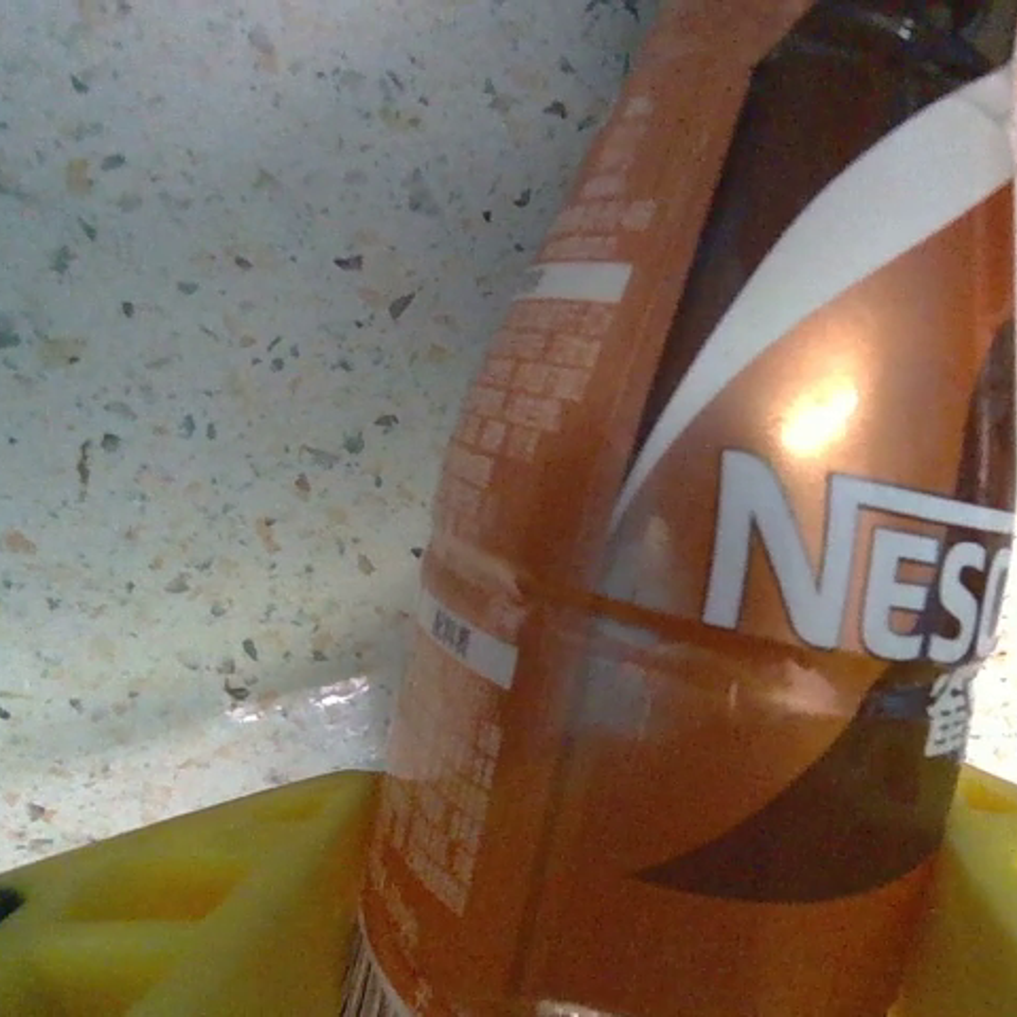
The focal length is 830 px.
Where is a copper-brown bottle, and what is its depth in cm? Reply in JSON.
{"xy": [719, 556], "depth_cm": 6.1}
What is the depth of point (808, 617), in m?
0.06
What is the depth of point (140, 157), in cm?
9.1
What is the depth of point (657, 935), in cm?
6.3
